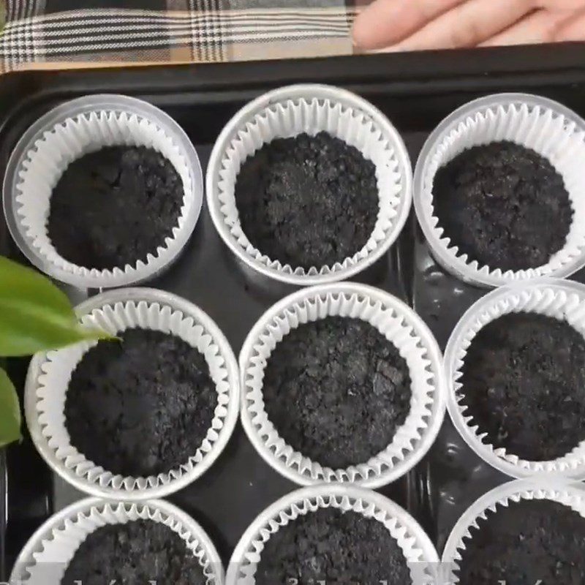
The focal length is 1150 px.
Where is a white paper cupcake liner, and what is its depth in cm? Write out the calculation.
Pixel: (67, 360)
Endpoints: (48, 463), (210, 320)
Span in pixels = √((210 - 48)² + (463 - 320)²) = 216 px
Actual span ≈ 6.9 cm
Depth = focal length · actual span / span in pixels = 1150 · 6.9 / 216 = 36.7 cm
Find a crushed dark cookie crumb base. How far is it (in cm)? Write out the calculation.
Pixel: (140, 404)
Endpoints: (71, 443), (207, 364)
Span in pixels = √((207 - 71)² + (443 - 364)²) = 157 px
Actual span ≈ 5.1 cm
Depth = focal length · actual span / span in pixels = 1150 · 5.1 / 157 = 37.4 cm
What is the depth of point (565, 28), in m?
0.411
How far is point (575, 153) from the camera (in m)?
0.386
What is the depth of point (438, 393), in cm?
37.0
